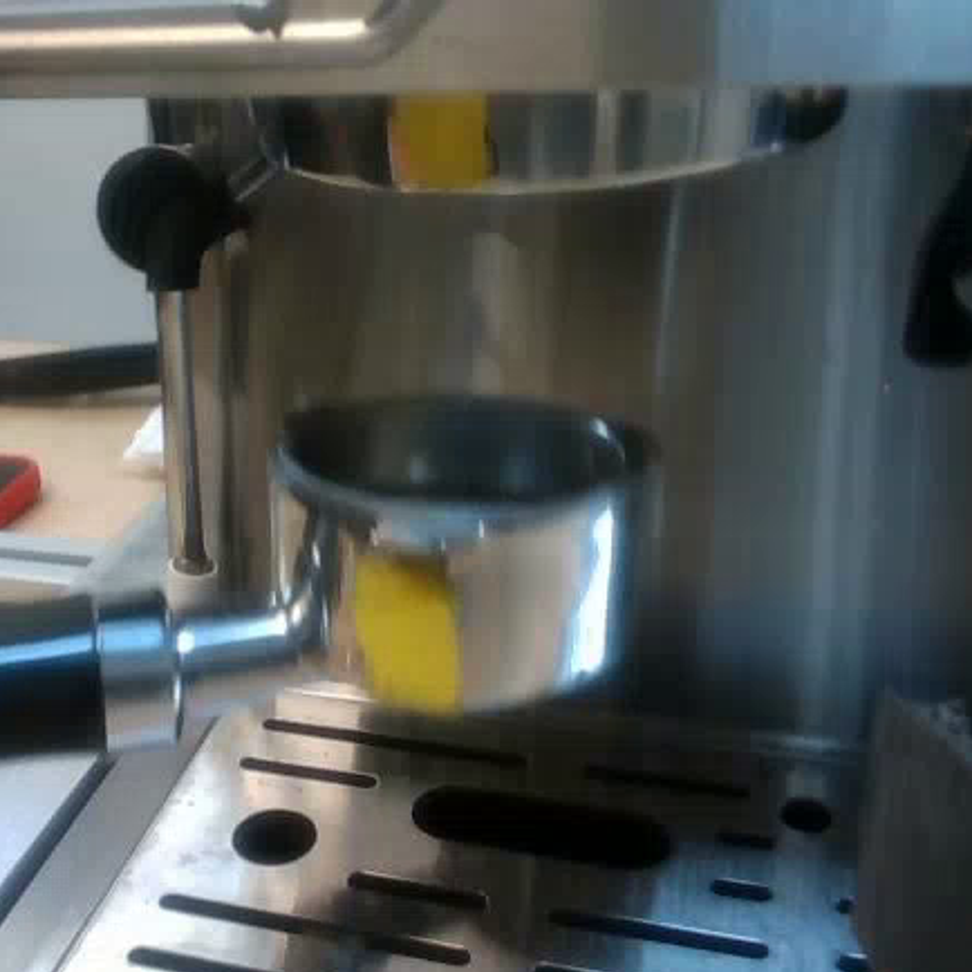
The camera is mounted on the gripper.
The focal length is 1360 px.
1. A scan reads the image's pixels row by row starting from the top. Which does it reach first, the steam wand or the black knob?
The black knob
2. If one arm comes in from the left edge of the photo and another from the right, which arm is nearer to the steam wand, left or right?
Left
